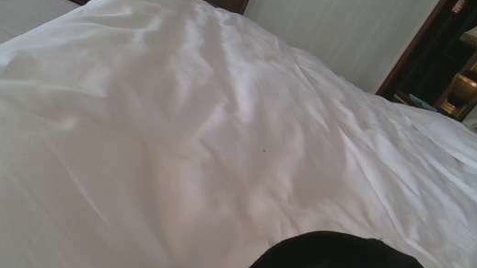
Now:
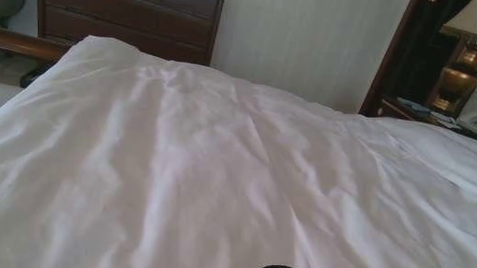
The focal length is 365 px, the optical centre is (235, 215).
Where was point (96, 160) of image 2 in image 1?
[190, 52]
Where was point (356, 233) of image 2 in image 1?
[390, 159]
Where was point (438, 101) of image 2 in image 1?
[446, 105]
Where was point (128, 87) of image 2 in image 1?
[193, 15]
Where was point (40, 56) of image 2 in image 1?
out of view
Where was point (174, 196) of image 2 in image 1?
[255, 92]
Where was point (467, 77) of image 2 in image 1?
[476, 86]
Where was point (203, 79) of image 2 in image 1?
[251, 28]
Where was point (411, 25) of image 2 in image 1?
[431, 31]
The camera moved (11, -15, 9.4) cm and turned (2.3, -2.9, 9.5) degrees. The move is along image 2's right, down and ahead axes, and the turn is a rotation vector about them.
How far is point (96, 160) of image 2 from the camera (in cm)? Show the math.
In image 1: (190, 52)
Lens distortion: small
With the camera's turn undone = (190, 52) rotated by (-2.3, 2.9, -9.5) degrees = (185, 78)
Disparity in x = 185 - 96 = 89 px
Pixels from centre = 185 - 235 = -50 px
Depth = (focal length · move right - pixels from centre · move ahead) / disparity = (365 · 11 - (-50) · 9.4) / 89 = (4015 - (-470)) / 89 = 4485 / 89 = 50.4 cm
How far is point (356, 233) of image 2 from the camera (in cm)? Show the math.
In image 1: (390, 159)
Lens distortion: small
With the camera's turn undone = (390, 159) rotated by (-2.3, 2.9, -9.5) degrees = (401, 146)
Disparity in y = 146 - 233 = -87 px
Pixels from centre = 146 - 215 = -69 px
Depth = (focal length · move down - pixels from centre · move ahead) / disparity = (365 · (-15) - (-69) · 9.4) / (-87) = (-5475 - (-648.6)) / (-87) = -4826.4 / (-87) = 55.5 cm
